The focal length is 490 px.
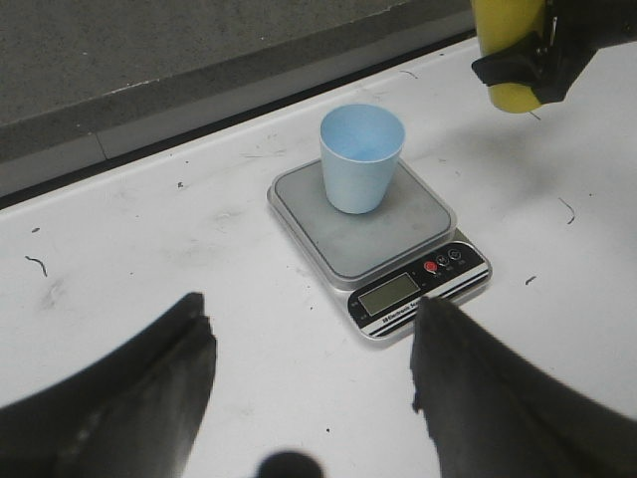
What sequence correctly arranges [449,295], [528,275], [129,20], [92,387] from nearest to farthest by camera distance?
[92,387] < [449,295] < [528,275] < [129,20]

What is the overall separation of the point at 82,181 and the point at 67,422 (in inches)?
20.67

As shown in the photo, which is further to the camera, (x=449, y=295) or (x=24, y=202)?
(x=24, y=202)

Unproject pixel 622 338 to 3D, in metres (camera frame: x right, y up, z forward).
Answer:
(0.267, -0.107, 0.434)

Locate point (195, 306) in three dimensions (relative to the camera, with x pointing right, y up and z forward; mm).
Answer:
(-27, -20, 109)

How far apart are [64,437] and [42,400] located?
1.2 cm

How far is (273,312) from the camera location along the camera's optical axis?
0.441 meters

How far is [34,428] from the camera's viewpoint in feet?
0.215

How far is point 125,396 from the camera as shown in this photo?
0.076 m

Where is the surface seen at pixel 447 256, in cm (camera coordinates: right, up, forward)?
(12.0, -3.7, 45.9)

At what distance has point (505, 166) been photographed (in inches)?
22.40

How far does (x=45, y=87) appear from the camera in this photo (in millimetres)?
486

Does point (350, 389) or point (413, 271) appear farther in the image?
point (413, 271)

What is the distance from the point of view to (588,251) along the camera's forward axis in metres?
0.494

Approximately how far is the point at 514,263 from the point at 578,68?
191 millimetres

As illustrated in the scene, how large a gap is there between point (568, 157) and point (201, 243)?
43.3 centimetres

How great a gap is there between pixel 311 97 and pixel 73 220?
1.058ft

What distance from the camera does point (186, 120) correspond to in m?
0.568

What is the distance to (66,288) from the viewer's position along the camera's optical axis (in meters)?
0.453

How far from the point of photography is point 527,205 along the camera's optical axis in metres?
0.531

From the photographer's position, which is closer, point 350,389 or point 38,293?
point 350,389

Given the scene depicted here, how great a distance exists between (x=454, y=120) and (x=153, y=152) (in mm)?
370

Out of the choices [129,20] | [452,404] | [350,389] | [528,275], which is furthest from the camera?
[129,20]
